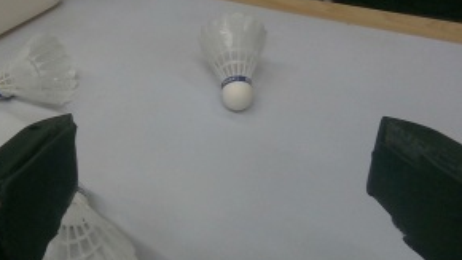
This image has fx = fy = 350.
[request] In this image, is the white plastic shuttlecock @ column 233, row 34 narrower than 0.06 meters? (yes/no)
[reply] yes
